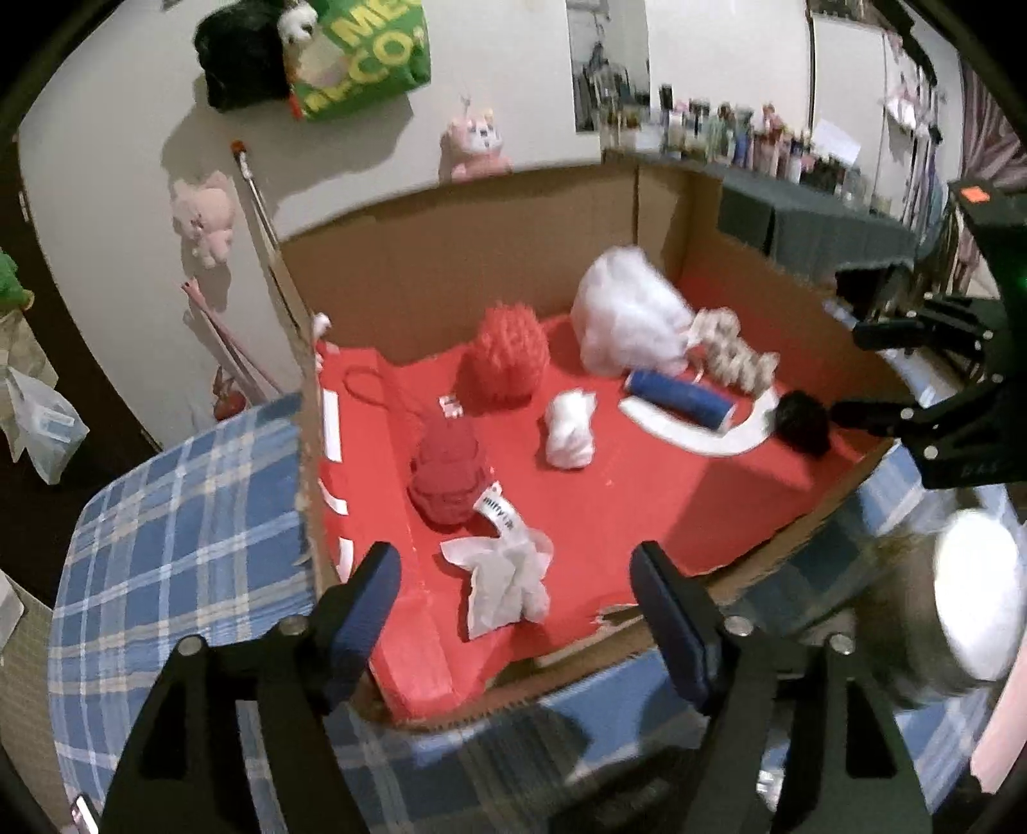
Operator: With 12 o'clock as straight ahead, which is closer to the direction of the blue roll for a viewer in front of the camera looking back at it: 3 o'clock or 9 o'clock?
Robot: 9 o'clock
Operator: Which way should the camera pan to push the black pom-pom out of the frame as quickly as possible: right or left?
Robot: left
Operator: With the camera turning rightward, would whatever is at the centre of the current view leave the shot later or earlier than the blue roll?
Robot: earlier
